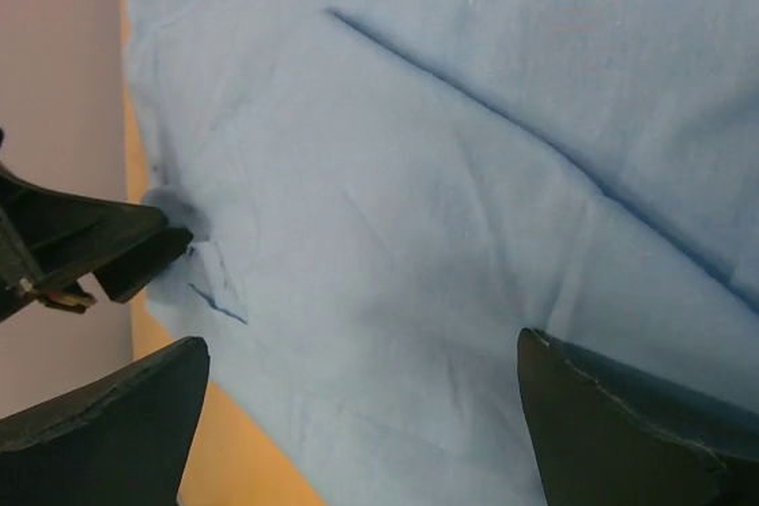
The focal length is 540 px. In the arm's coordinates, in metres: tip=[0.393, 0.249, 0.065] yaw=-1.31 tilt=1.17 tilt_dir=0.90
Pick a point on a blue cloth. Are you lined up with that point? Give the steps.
Blue cloth: pixel (425, 153)
Spot straight below the gripper: (455, 333)
Offset right in the image ~ -0.010 m
Offset up in the image ~ 0.057 m
Image right, in the arm's axes = (cos(yaw), sin(yaw)) = (cos(-1.31), sin(-1.31)) = (0.258, -0.966)
Image up, in the arm's axes = (-sin(yaw), cos(yaw)) = (0.966, 0.258)
Move = offset right * image right + offset up * image up = -0.010 * (0.258, -0.966) + 0.057 * (0.966, 0.258) = (0.052, 0.024) m
Target = tip + move = (0.393, 0.249) + (0.052, 0.024) = (0.445, 0.273) m
Length of the move = sqrt(0.052**2 + 0.024**2) = 0.057 m
Lined up (within 0.02 m)? 0.057 >= 0.02, so no
